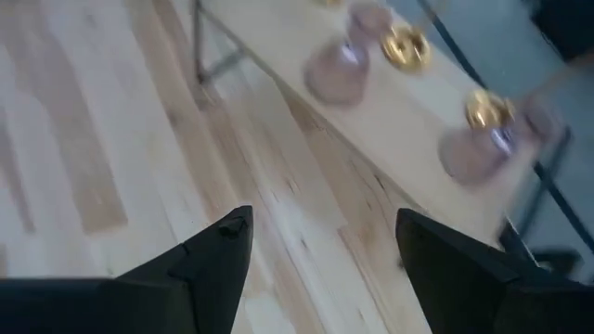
Report the depth value at the surface at (236,56). Report lengths in cm. Digits only.

49.2

How much distance separates the camera from the surface at (86,38) (cm)? Digits only.

44.2

Depth estimate for the surface at (96,281), please. Report lengths in cm. Digits only.

3.6

Please compare the surface at (449,161) and the surface at (276,121) and say which is nearer to the camera.

surface at (449,161)

Depth of the surface at (142,28) from the viewer (cm)? Digits only.

46.9

What is the depth value of the surface at (69,237) (cm)? Digits only.

35.0

